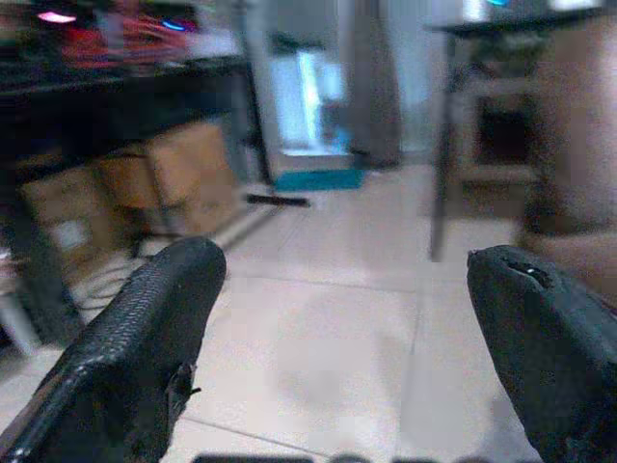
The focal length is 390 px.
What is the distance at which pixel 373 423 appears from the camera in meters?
0.812

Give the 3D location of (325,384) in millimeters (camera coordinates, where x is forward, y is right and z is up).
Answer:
(906, 31, -353)

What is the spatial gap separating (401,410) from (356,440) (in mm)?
117

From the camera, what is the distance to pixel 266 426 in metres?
0.832

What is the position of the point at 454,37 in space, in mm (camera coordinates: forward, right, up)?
(1013, 369, 501)

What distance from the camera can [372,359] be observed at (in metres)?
0.954

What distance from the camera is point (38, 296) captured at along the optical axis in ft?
3.478

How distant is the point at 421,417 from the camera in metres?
0.812

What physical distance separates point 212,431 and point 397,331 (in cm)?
50.2

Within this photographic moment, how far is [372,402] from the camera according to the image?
85.3 cm

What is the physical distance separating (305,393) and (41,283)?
76.0cm

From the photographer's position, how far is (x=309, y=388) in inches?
35.55

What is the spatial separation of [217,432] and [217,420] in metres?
0.029

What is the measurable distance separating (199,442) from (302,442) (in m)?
0.218

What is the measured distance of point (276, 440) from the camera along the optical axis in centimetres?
80.4

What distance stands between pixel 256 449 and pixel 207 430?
0.121 meters

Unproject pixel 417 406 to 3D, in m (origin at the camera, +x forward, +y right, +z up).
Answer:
(0.833, 0.225, -0.373)

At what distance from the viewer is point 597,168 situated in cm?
60.6
